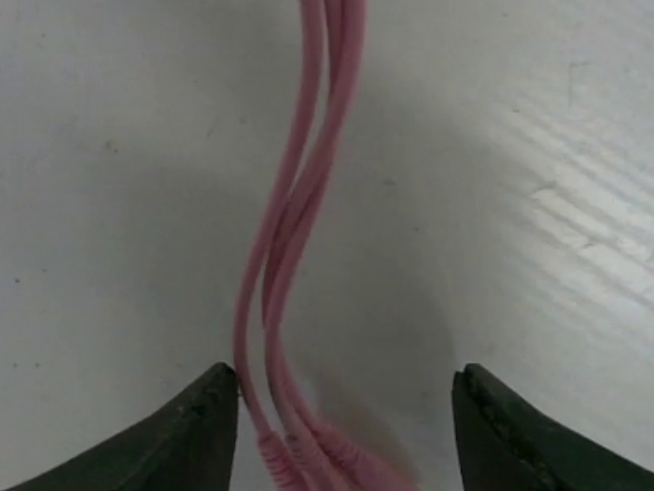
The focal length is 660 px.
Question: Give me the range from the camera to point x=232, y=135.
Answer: Approx. 15.2 cm.

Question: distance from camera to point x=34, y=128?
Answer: Approx. 15.7 cm.

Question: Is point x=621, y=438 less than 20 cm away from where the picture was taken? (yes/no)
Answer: Yes.

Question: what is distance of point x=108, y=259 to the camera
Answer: Approx. 16.1 cm.

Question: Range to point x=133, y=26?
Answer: Approx. 15.0 cm.

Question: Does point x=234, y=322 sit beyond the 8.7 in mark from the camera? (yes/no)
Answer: No.

